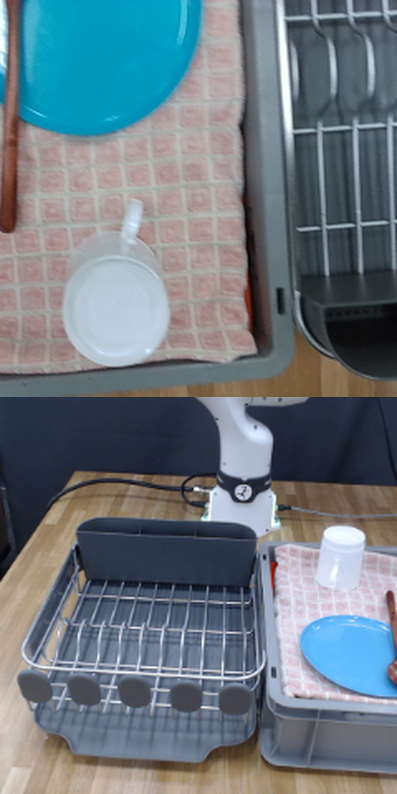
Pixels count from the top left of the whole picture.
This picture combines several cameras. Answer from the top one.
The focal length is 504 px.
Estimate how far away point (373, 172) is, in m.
0.453
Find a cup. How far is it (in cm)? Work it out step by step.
Position in the image: (116, 303)
Endpoints: (64, 301), (160, 273)
Size in pixels = √((160 - 64)² + (301 - 273)²) = 100 px
Physical size ≈ 6.2 cm
Distance = focal length × physical size / size in pixels = 504 × 6.2 / 100 = 31.2 cm
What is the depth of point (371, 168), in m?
0.453
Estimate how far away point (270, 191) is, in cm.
36.3
